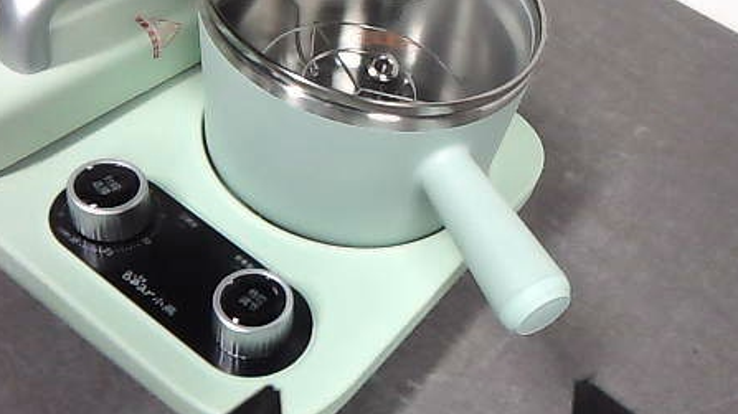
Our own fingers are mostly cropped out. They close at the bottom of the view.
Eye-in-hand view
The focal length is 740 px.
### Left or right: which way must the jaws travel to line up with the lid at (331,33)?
left

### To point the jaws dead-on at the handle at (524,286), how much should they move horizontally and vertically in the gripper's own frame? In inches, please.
right by 1.5, then down by 2.0

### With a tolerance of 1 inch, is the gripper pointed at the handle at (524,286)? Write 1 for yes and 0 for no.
0

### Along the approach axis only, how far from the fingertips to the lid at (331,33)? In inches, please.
11.6

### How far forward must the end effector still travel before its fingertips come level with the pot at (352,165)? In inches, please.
7.9

